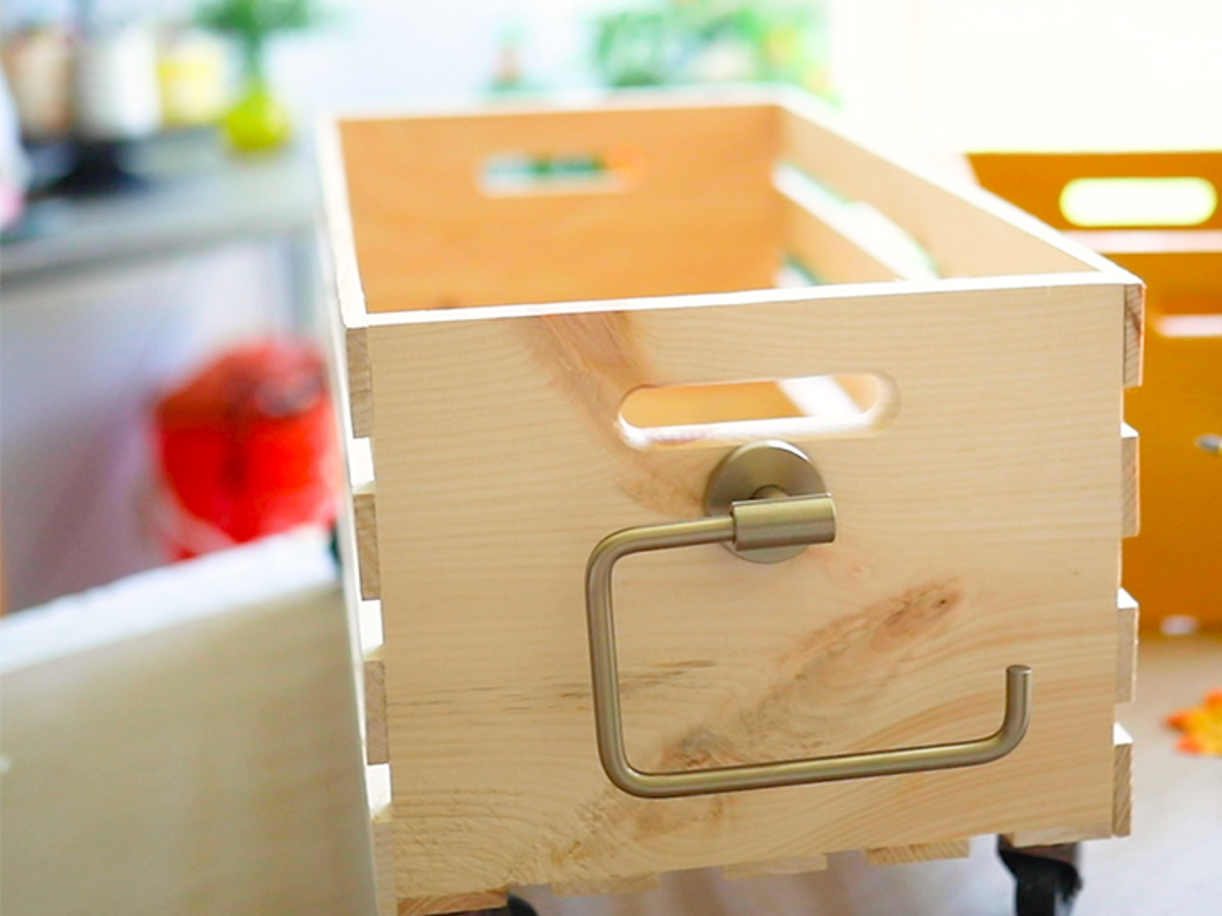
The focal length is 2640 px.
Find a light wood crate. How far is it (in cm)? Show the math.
Pixel: (717, 637)
Endpoints: (341, 303), (1126, 699)
Size in the image = √((1126 − 341)² + (699 − 303)²) = 879 px
Physical size ≈ 37.1 cm
Distance from the camera = focal length × physical size / size in the image = 2640 × 37.1 / 879 = 111.4 cm
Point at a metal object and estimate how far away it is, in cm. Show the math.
Pixel: (747, 539)
Endpoints: (624, 529), (948, 768)
Size in the image = √((948 − 624)² + (768 − 529)²) = 403 px
Physical size ≈ 16.4 cm
Distance from the camera = focal length × physical size / size in the image = 2640 × 16.4 / 403 = 107.4 cm
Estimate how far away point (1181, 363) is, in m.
1.450
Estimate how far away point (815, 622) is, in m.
1.113
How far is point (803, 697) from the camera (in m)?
1.119
